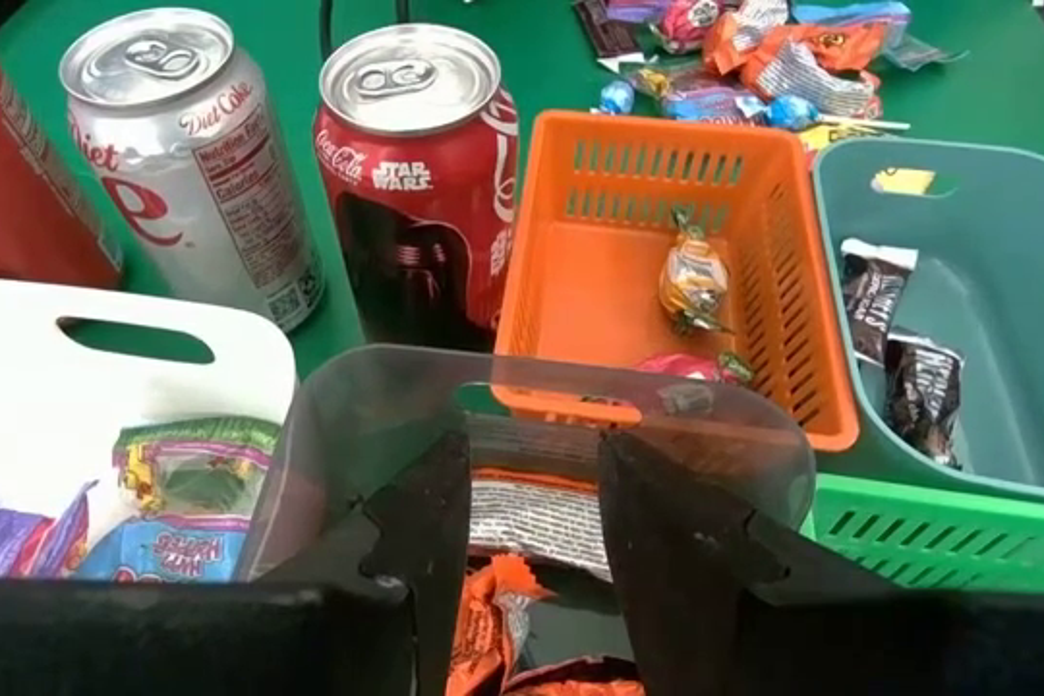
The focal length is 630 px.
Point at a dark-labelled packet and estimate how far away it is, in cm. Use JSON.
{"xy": [921, 364], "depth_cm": 25.1}
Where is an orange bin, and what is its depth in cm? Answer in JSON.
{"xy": [625, 171], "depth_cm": 28.8}
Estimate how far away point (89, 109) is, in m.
0.188
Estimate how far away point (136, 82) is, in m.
0.190
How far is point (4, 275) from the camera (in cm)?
25.0
